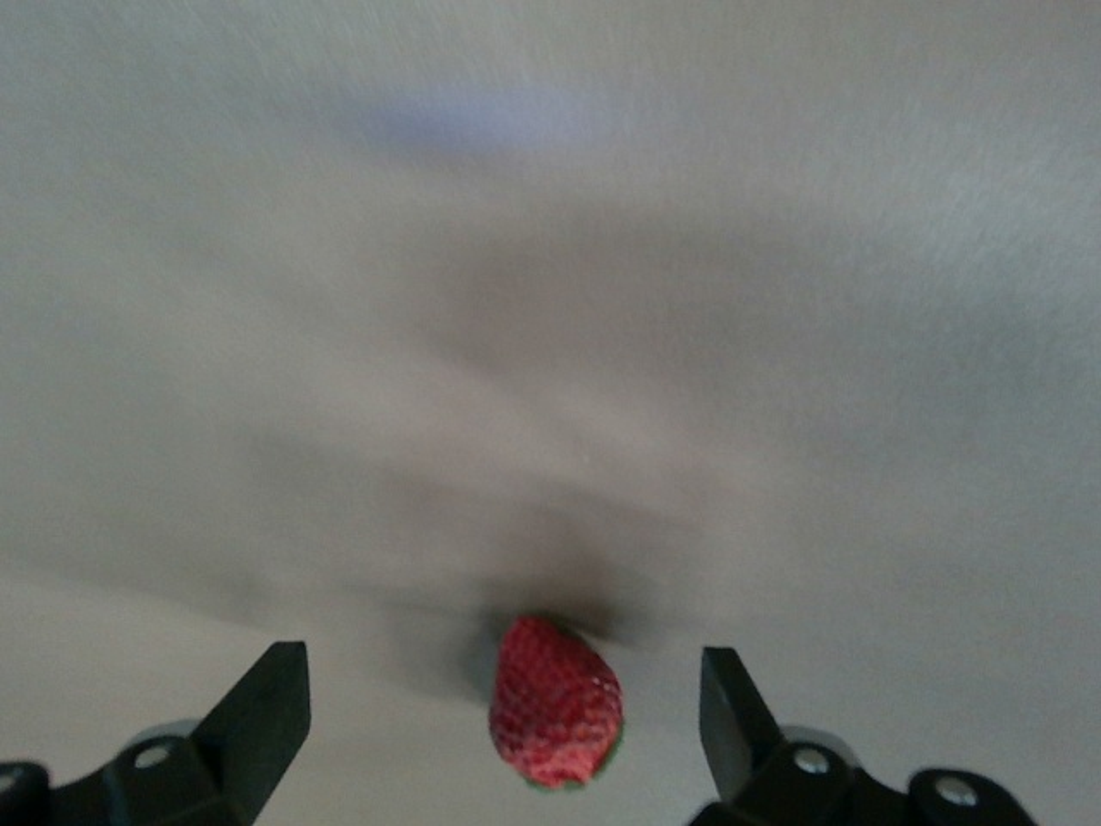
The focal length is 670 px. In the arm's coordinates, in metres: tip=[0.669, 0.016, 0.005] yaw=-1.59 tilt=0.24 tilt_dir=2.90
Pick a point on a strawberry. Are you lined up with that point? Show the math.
Strawberry: pixel (554, 702)
Going straight down, the gripper lands at: (511, 658)
Gap right in the picture ≈ 0.011 m
Gap up in the picture ≈ 0.003 m
Picture right, in the arm's axes = (cos(yaw), sin(yaw)) = (cos(-1.59), sin(-1.59)) = (-0.019, -1.000)
Picture up, in the arm's axes = (-sin(yaw), cos(yaw)) = (1.000, -0.019)
Move = gap right × picture right + gap up × picture up = 0.011 × (-0.019, -1.000) + 0.003 × (1.000, -0.019) = (0.003, -0.011) m
New position = tip + move = (0.669, 0.016) + (0.003, -0.011) = (0.672, 0.005) m
Distance to move = √(0.003² + (-0.011)²) = 0.011 m
Lined up (within 0.02 m)? 0.011 < 0.02, so yes
